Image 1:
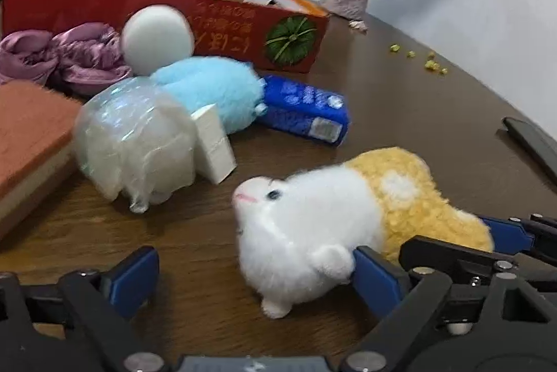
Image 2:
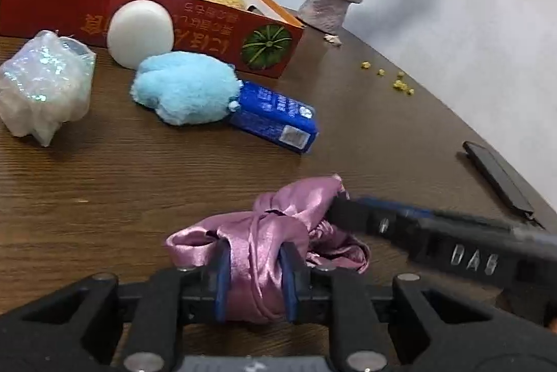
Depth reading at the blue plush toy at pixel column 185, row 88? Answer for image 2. Seen from the camera, the blue plush toy at pixel column 185, row 88 lies at a depth of 277mm.
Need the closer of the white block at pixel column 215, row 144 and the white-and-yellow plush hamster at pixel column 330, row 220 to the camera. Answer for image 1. Comparing the white block at pixel column 215, row 144 with the white-and-yellow plush hamster at pixel column 330, row 220, the nearer to the camera is the white-and-yellow plush hamster.
